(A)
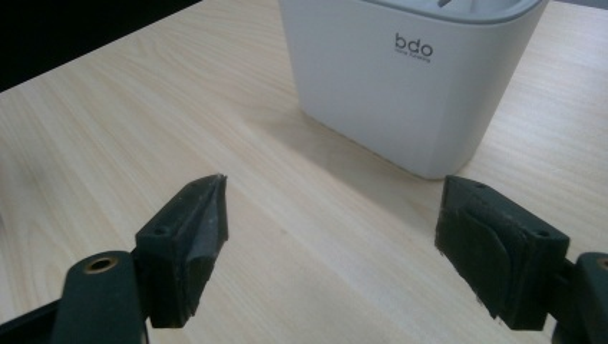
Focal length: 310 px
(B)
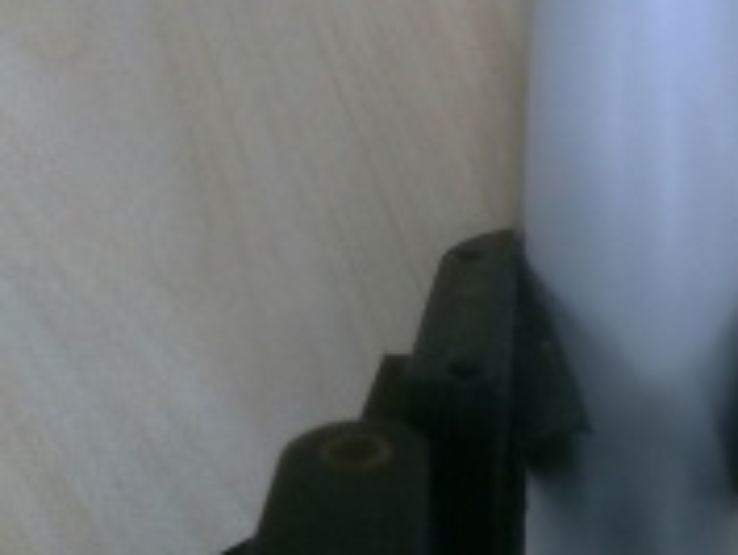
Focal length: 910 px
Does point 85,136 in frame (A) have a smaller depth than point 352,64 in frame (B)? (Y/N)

N

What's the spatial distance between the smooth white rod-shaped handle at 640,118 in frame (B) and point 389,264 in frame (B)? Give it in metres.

0.044

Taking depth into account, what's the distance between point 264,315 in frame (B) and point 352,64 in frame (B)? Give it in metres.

0.033

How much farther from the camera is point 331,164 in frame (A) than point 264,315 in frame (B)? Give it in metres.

0.115

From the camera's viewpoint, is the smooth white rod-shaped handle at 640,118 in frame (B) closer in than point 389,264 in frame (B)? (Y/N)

Y

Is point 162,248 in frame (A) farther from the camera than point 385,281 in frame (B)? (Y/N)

N

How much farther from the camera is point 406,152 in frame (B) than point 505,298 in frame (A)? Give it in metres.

0.043

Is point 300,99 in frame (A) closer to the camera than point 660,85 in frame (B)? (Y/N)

N

